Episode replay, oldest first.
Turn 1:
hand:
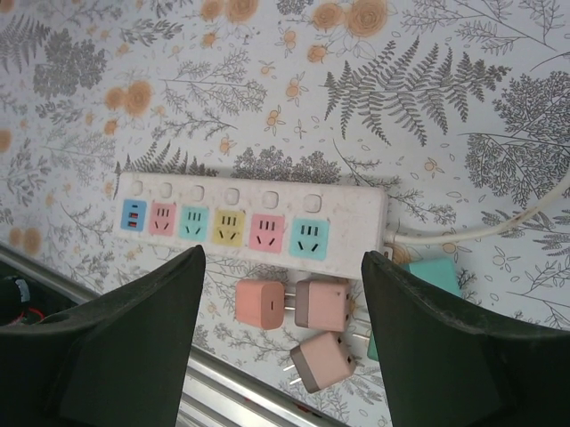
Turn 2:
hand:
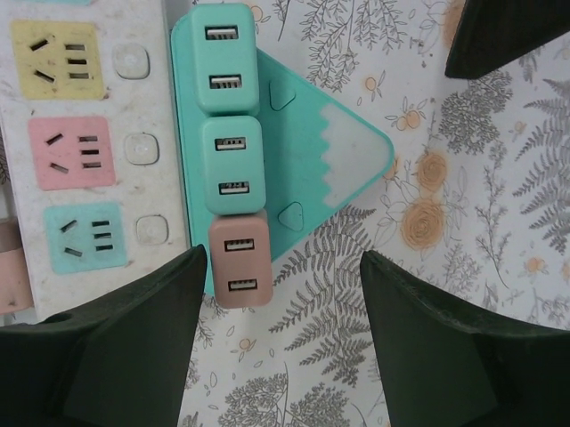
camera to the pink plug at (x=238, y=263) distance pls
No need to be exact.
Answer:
roughly 0.15 m
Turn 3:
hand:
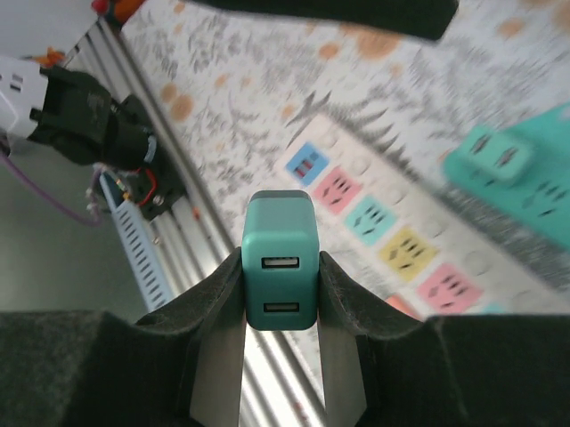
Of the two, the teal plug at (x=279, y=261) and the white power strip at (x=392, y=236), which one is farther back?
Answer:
the white power strip
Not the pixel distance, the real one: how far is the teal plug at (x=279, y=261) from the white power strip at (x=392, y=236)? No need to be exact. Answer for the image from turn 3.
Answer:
roughly 0.20 m
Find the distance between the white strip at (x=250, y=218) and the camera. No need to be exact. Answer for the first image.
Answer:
roughly 0.33 m
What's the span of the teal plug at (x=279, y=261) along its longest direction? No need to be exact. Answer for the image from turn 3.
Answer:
roughly 0.05 m
